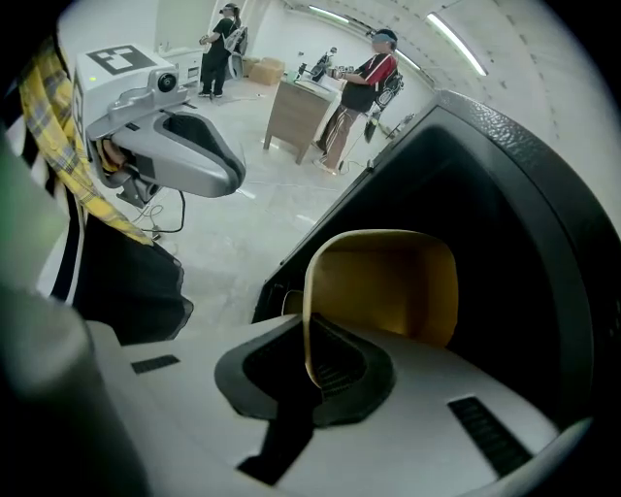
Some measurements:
Please compute the straight-line distance between the surface at column 286, row 115 and the surface at column 189, row 206. Give it in m.

1.155

I'd like to know which is nearer the camera: the surface at column 312, row 135 or the surface at column 313, row 155.

surface at column 312, row 135

Could you check if the surface at column 189, row 206 is closer to the camera than 0.54 m?

no

What distance is there between the surface at column 229, row 196 and the surface at column 224, row 153? Give it in m.

1.151

Quick sanity check: the surface at column 286, row 115 more than 0.5 m out from the camera?

yes

